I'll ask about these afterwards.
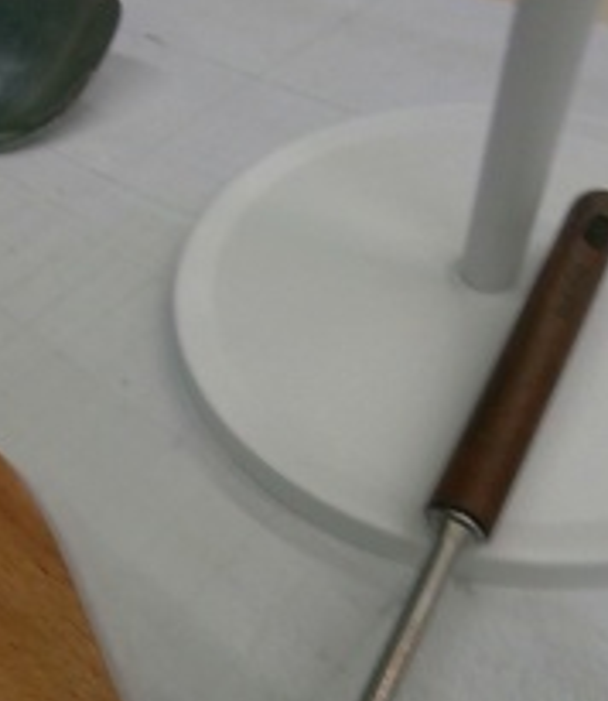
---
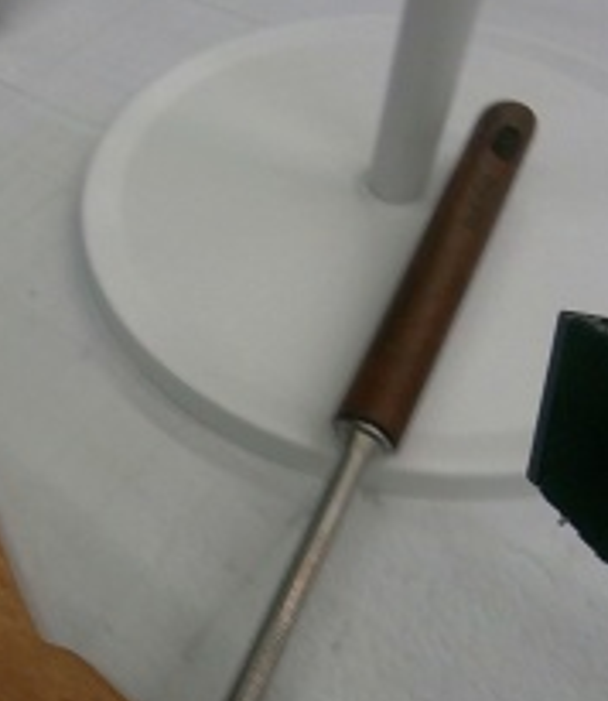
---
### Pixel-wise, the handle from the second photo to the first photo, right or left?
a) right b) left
a) right

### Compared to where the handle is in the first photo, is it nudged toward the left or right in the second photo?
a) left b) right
a) left

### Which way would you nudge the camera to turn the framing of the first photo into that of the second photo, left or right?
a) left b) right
b) right

